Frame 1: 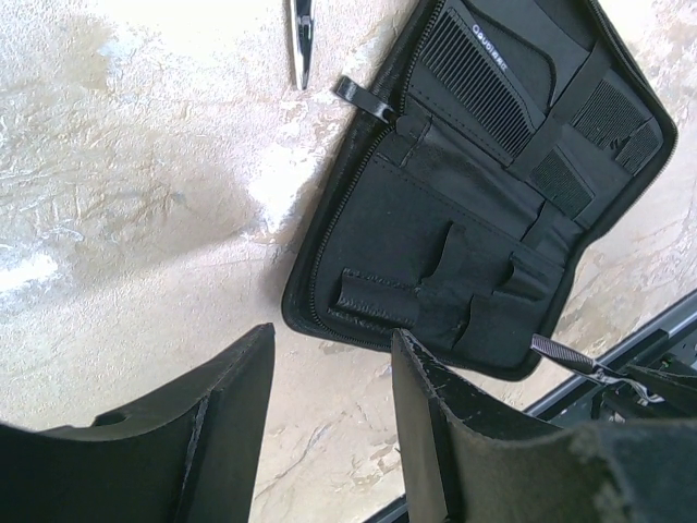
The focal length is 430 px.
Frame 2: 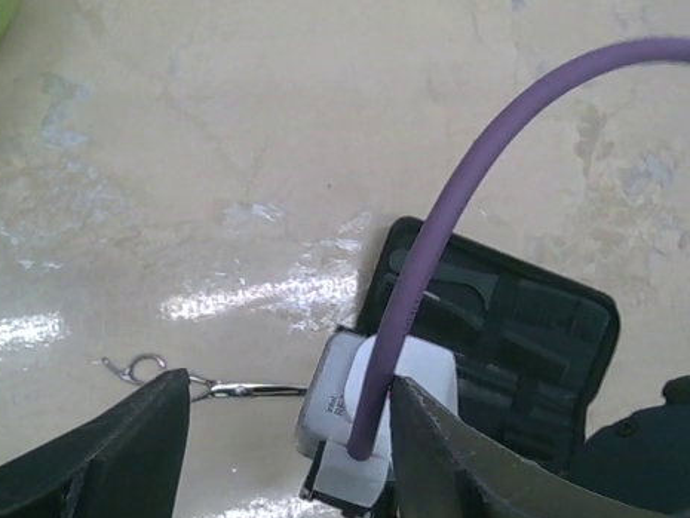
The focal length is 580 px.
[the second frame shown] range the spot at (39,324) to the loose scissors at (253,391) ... 16 cm
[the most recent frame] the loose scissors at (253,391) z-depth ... 43 cm
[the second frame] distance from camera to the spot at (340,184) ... 48 cm
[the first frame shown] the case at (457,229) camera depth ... 24 cm
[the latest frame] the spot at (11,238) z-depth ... 39 cm
